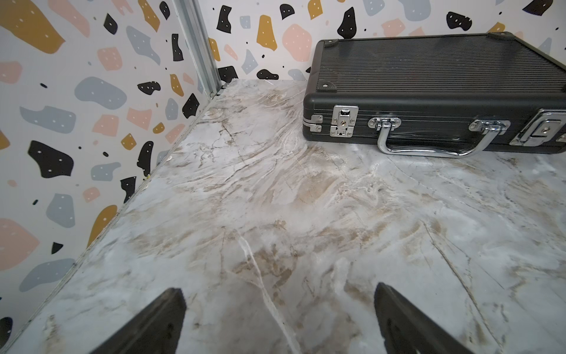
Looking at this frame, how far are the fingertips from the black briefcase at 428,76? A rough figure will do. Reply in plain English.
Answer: From the fingertips, the distance to the black briefcase at 428,76 comes to 29 cm.
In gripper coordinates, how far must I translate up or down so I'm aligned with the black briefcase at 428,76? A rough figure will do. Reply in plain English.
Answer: In the gripper's own frame, the vertical correction needed to align with the black briefcase at 428,76 is 9 cm up.
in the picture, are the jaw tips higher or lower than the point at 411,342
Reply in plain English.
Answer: The jaw tips are higher in the picture.
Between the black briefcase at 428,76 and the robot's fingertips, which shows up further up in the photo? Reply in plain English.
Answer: In the photo, the black briefcase at 428,76 appears further up.
